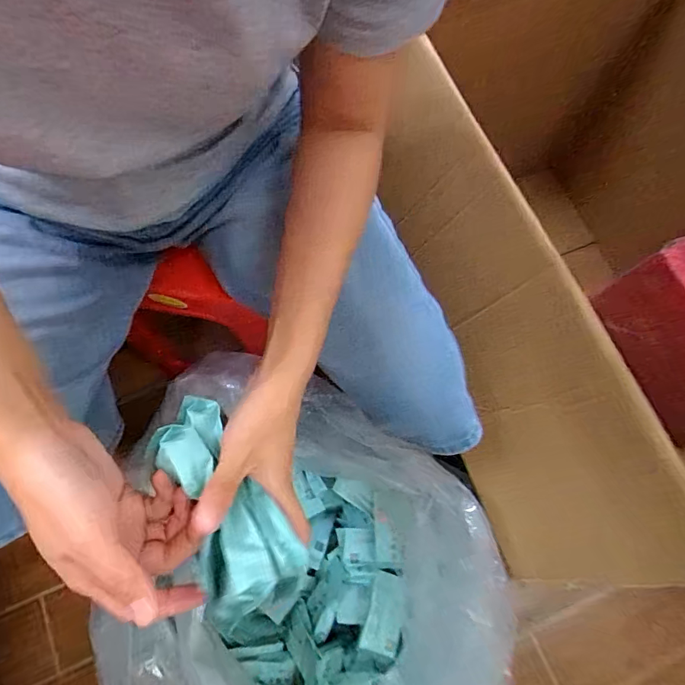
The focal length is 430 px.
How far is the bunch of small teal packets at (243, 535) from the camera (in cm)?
28.8
